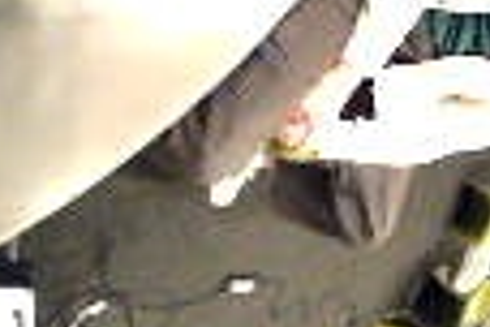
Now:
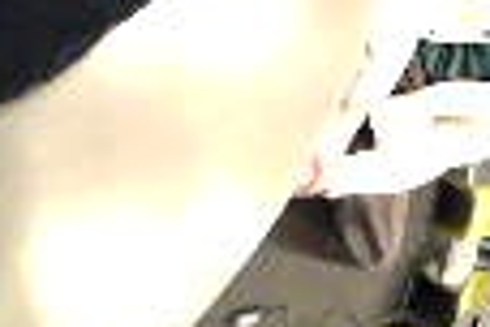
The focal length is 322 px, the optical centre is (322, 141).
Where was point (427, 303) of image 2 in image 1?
[432, 305]
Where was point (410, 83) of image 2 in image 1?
[415, 53]
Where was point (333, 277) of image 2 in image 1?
[334, 259]
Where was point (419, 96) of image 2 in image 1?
[424, 69]
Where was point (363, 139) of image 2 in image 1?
[361, 106]
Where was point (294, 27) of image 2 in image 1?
out of view
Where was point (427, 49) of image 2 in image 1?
[437, 21]
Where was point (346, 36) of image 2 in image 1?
out of view
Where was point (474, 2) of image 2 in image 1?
out of view
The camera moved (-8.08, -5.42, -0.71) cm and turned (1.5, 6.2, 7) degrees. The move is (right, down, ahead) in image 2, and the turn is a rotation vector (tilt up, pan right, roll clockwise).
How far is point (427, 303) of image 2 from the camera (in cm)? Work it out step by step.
Same point in image 1: (432, 305)
Lens distortion: too large to triangulate
Depth ~ 284.7 cm
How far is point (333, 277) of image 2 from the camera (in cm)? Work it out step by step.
Same point in image 1: (334, 259)
Lens distortion: too large to triangulate
Depth ~ 165.6 cm
